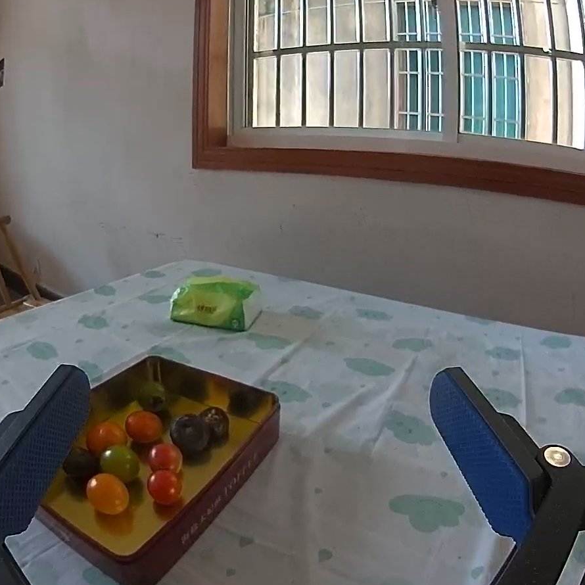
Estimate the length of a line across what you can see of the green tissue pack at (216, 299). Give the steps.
Physical span ≈ 8.5 cm
Edge pixels: (212, 328), (220, 276)
Apparent span = √((220 − 212)² + (328 − 276)²) = 53 px
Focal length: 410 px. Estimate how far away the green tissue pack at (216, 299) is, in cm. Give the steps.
Depth = focal length × physical span ÷ apparent span = 410 × 8.5 ÷ 53 = 65.8 cm
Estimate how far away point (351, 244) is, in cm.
102.4
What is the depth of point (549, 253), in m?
0.742
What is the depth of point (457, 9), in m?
0.826
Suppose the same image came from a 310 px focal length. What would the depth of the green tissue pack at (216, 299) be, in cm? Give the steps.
Depth = focal length × physical span ÷ apparent span = 310 × 8.5 ÷ 53 = 49.7 cm
